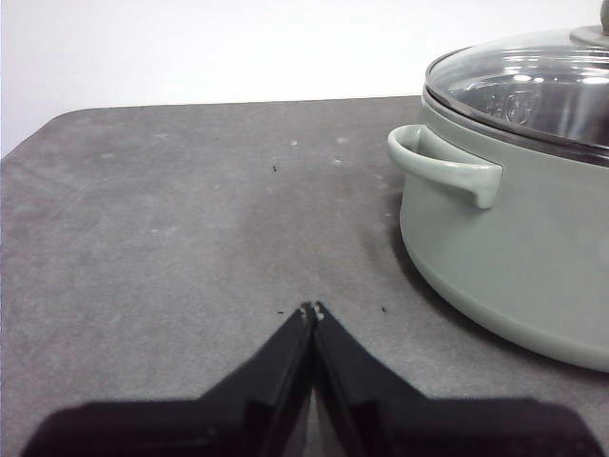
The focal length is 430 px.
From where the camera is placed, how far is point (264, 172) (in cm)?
50.2

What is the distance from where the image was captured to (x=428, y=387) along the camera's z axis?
25.1 centimetres

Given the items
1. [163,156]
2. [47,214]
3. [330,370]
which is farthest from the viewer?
[163,156]

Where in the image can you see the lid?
(534,90)

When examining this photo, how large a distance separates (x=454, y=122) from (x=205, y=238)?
238 mm

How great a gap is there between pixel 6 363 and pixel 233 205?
0.750 ft

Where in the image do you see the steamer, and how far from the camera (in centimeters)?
(514,238), 22.5 centimeters

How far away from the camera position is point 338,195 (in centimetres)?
45.2

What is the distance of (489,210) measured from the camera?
0.23 meters

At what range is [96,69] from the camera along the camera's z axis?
0.70 m

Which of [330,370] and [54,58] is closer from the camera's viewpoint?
[330,370]

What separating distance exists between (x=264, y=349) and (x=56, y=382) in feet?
0.73

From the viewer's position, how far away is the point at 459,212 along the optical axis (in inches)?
9.69

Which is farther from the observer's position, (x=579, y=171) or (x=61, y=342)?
(x=61, y=342)

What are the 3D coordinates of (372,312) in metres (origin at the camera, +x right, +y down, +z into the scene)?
(0.043, 0.059, 0.304)

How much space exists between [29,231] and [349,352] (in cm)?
40.6

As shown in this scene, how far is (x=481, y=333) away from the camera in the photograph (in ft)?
0.94

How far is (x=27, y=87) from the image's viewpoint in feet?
2.27

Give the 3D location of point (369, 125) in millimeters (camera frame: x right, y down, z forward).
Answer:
(85, -152, 633)
